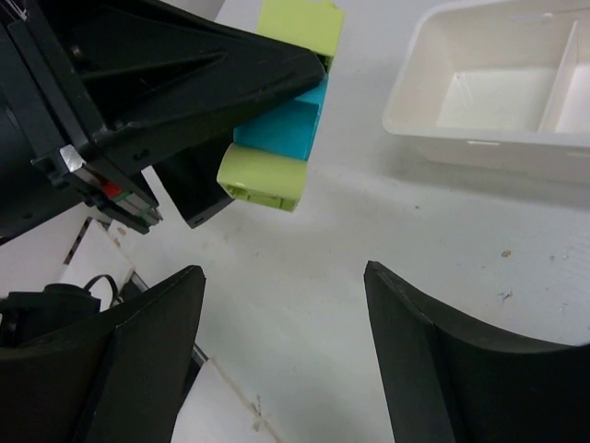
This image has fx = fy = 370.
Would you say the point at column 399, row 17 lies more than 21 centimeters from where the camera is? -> Yes.
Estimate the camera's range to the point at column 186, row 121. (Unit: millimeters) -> 111
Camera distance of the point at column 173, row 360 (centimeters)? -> 11.4
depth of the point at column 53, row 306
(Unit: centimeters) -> 32.0
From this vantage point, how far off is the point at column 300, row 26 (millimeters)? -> 135
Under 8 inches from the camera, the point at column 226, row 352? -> No.
